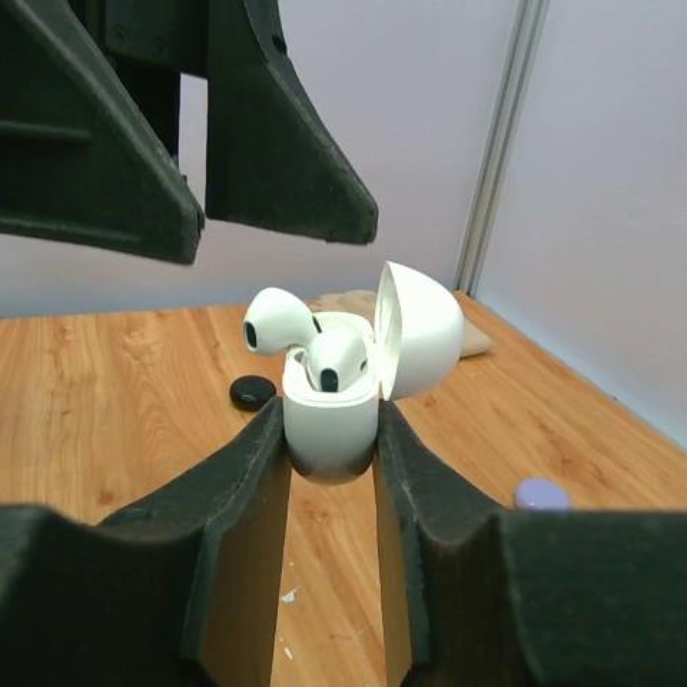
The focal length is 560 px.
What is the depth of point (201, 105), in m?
0.681
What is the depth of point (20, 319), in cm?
68.3
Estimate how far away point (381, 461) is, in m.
0.102
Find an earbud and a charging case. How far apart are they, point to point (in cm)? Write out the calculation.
Earbud: at (338, 357), depth ≈ 11.5 cm
Charging case: at (414, 342), depth ≈ 11.9 cm
Offset across the image ≈ 1.6 cm
Depth offset = 11.9 − 11.5 = 0.4 cm
Total distance = √(offset across the image² + depth offset²) = √(1.6² + 0.4²) = 1.6 cm
